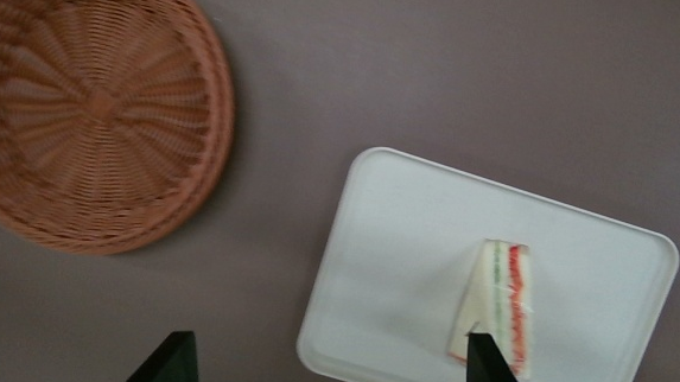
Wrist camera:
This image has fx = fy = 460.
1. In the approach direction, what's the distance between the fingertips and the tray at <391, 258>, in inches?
13
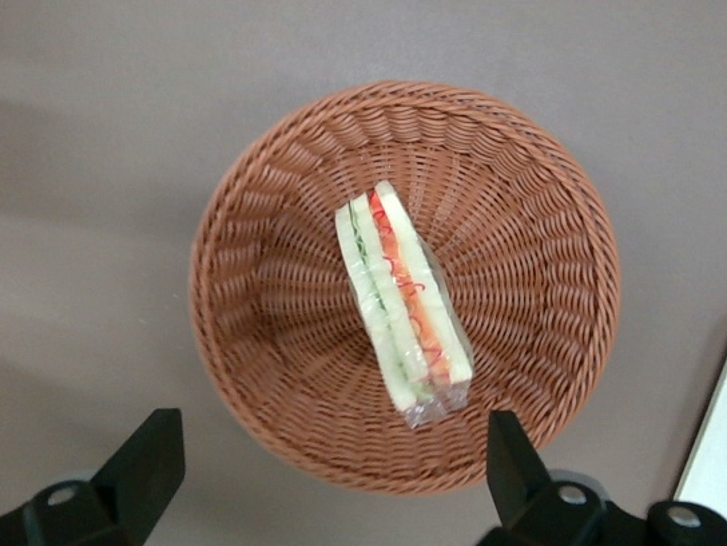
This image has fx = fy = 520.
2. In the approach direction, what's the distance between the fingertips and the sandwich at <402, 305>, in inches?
6
